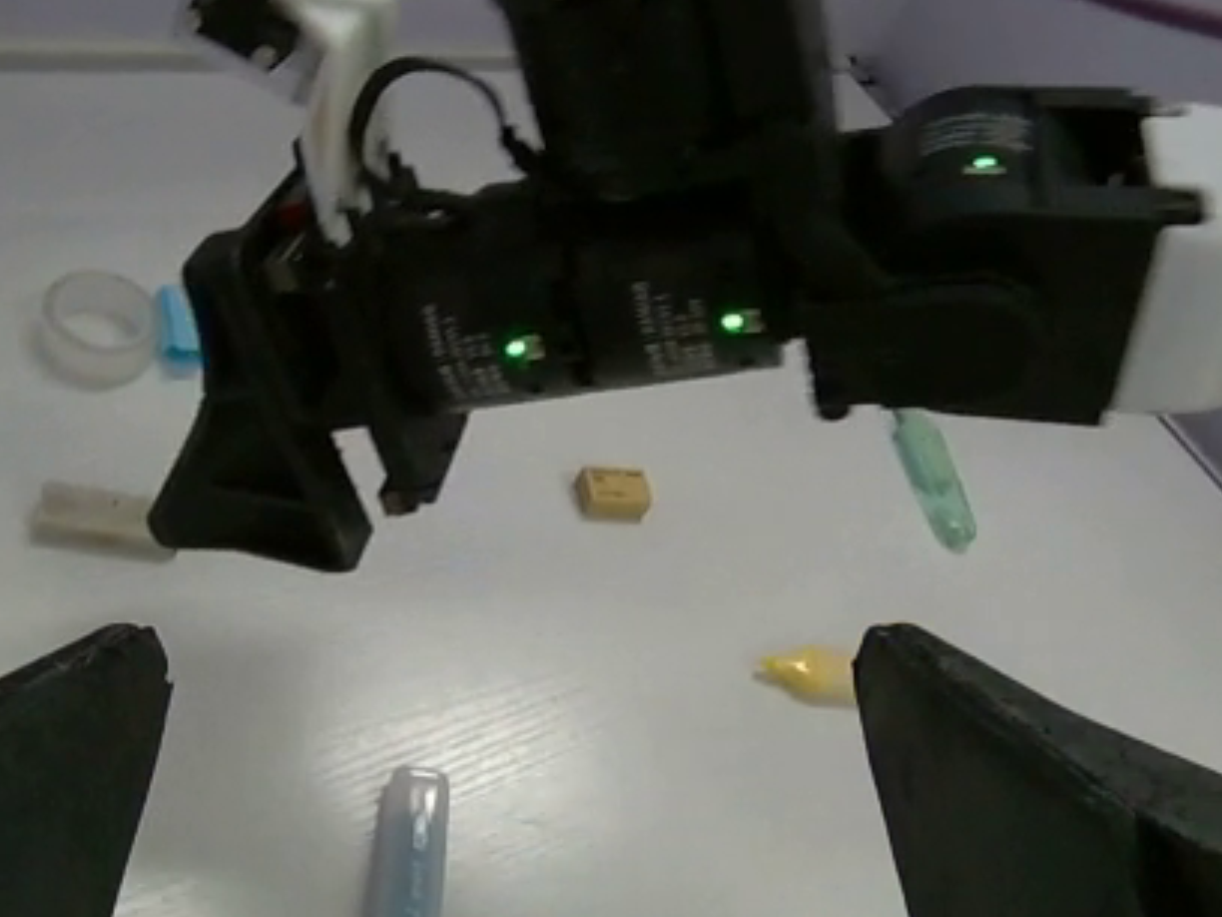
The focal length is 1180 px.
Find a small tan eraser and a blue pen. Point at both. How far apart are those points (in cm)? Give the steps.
Small tan eraser: at (615, 492), depth ≈ 55.9 cm
Blue pen: at (414, 807), depth ≈ 43.2 cm
Gap across the image ≈ 14.3 cm
Depth gap = 55.9 − 43.2 = 12.7 cm
Distance = √(gap across the image² + depth gap²) = √(14.3² + 12.7²) = 19.1 cm
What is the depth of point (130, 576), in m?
0.46
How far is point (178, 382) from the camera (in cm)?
52.2
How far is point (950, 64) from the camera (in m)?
0.95
